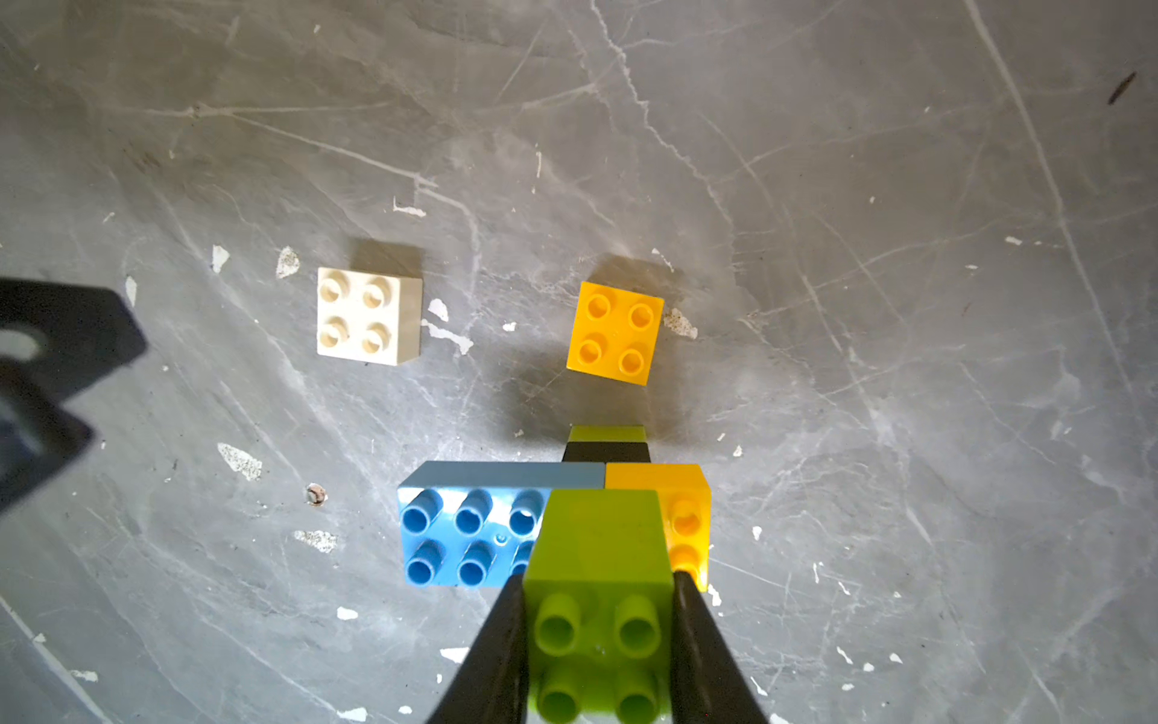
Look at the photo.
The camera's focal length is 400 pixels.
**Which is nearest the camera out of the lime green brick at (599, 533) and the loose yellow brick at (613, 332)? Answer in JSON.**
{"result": "lime green brick"}

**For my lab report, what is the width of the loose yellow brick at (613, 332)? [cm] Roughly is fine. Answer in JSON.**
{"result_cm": 3}

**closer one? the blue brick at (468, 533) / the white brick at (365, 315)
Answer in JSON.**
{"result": "blue brick"}

